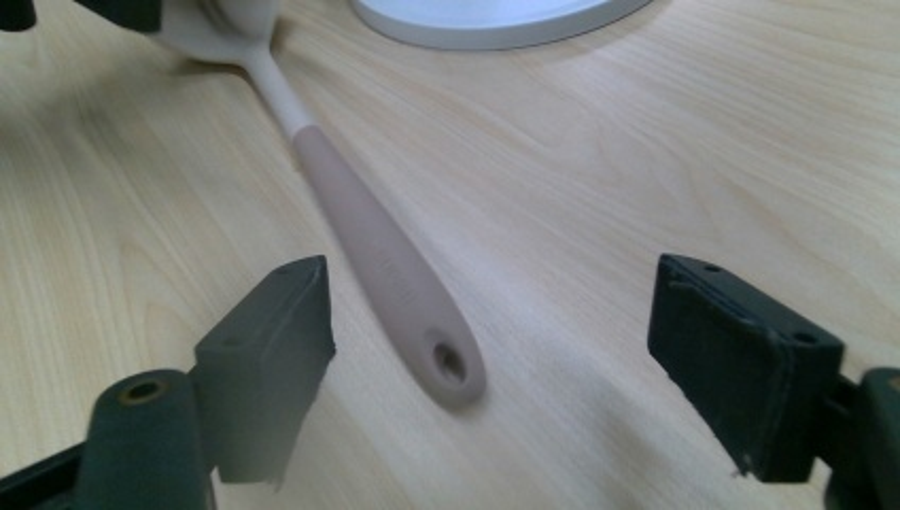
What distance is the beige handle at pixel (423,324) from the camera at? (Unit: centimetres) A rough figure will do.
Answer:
15 cm
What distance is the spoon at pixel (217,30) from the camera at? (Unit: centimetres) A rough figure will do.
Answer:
25 cm
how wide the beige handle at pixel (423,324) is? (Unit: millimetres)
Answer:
23 mm
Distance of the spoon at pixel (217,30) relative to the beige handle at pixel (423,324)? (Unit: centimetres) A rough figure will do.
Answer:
21 cm
